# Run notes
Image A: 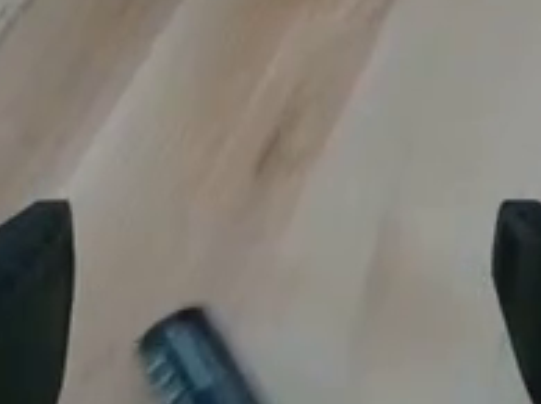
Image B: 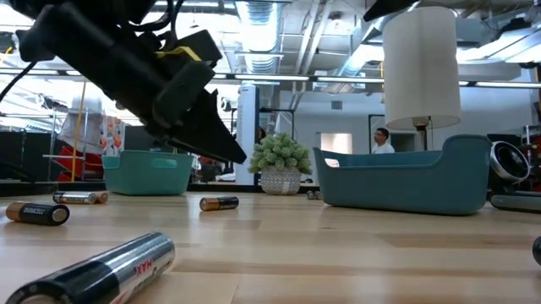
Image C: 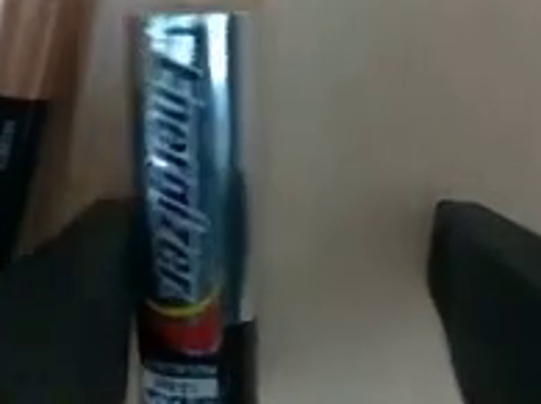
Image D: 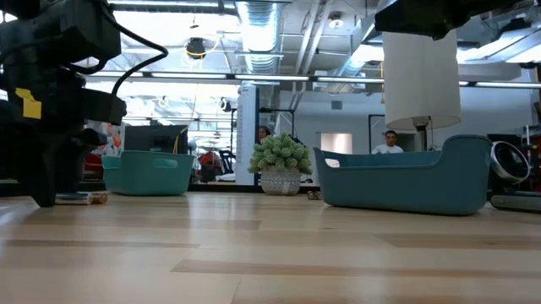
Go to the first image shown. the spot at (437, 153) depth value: 18.0 cm
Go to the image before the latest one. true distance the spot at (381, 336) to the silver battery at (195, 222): 2.9 cm
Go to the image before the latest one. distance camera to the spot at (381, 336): 10.9 cm
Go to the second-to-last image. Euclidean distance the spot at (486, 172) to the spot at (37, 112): 5.1 cm
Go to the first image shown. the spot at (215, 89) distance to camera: 18.6 cm
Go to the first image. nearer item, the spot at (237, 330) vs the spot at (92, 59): the spot at (237, 330)
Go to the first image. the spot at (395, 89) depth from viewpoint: 18.7 cm
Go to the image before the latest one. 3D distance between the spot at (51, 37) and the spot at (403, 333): 5.3 cm
